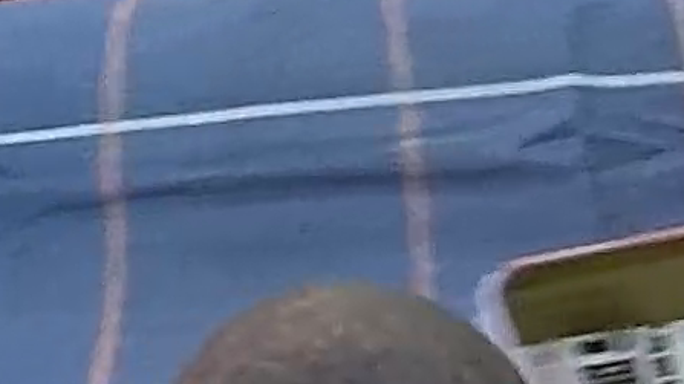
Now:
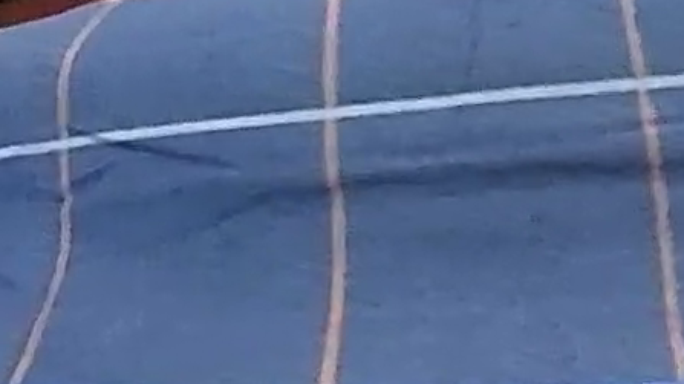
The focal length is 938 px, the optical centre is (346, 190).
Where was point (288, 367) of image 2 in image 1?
[69, 369]
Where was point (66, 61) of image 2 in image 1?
out of view
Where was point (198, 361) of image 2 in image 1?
out of view
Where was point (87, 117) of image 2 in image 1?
out of view
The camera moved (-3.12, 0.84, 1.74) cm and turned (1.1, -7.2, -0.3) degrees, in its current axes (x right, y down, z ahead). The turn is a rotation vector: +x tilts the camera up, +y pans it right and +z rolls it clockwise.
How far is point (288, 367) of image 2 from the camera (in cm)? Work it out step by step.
In image 1: (69, 369)
Lens distortion: too large to triangulate
Depth ≈ 24.4 cm
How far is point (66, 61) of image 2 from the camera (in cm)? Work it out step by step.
In image 1: out of view, so can't triangulate
Depth ≈ 30.7 cm
